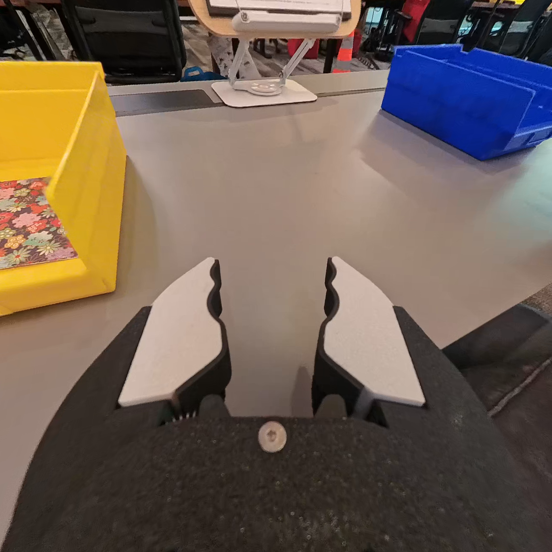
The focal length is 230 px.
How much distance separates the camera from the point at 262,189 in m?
0.322

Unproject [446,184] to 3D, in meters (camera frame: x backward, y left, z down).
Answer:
(-0.358, -0.264, -0.142)

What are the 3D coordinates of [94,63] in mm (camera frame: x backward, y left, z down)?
(-277, 217, -254)

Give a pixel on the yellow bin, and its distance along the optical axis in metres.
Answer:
[86,191], 0.177 metres

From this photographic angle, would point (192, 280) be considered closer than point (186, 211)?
Yes

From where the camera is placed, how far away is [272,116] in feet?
1.579

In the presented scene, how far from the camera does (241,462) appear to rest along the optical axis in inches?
1.78

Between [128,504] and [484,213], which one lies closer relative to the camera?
[128,504]

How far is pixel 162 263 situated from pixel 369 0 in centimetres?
325.0

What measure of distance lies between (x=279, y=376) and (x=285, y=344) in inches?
1.01

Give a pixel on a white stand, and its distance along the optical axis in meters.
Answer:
(264, 92), 0.537 meters

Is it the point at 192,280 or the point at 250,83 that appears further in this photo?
the point at 250,83

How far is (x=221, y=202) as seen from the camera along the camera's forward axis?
0.299 meters

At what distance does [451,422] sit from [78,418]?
89mm

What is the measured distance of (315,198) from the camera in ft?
1.038

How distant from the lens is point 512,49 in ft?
8.490

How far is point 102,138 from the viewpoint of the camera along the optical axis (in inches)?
9.37

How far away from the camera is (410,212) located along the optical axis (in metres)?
0.310

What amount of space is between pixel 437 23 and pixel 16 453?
11.155 feet
